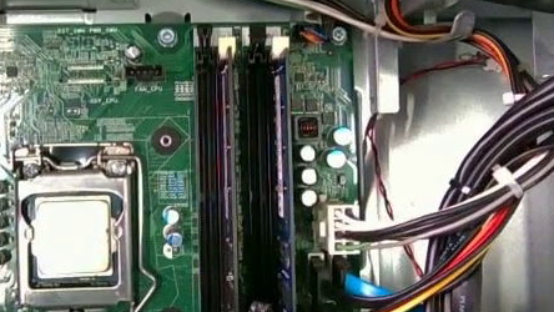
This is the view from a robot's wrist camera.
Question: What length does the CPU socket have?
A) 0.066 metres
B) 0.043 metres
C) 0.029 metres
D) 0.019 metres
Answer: A)

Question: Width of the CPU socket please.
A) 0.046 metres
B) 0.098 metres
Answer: A)

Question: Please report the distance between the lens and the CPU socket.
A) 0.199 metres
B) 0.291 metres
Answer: A)

